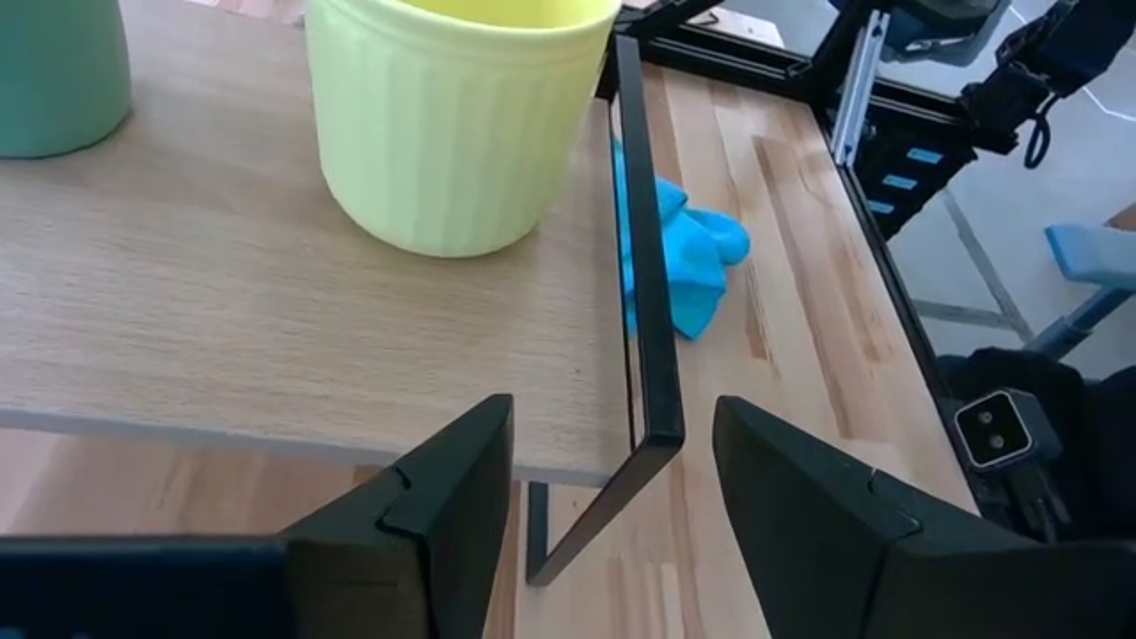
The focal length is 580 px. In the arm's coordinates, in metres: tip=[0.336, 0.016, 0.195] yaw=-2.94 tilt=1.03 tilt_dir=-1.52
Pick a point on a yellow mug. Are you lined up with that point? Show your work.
Yellow mug: pixel (458, 114)
Spot straight below the gripper: (551, 534)
Gap right in the image: about -0.042 m
Gap up in the image: about 0.082 m
Image right, in the arm's axes = (cos(yaw), sin(yaw)) = (cos(-2.94), sin(-2.94)) = (-0.980, -0.200)
Image up, in the arm's axes = (-sin(yaw), cos(yaw)) = (0.200, -0.980)
Move = gap right * image right + gap up * image up = -0.042 * (-0.980, -0.200) + 0.082 * (0.200, -0.980) = (0.058, -0.072) m
Target = tip + move = (0.336, 0.016) + (0.058, -0.072) = (0.394, -0.056) m
Distance to move = sqrt(0.058^2 + (-0.072)^2) = 0.092 m
Lined up (within 0.02 m)? 0.092 >= 0.02, so no
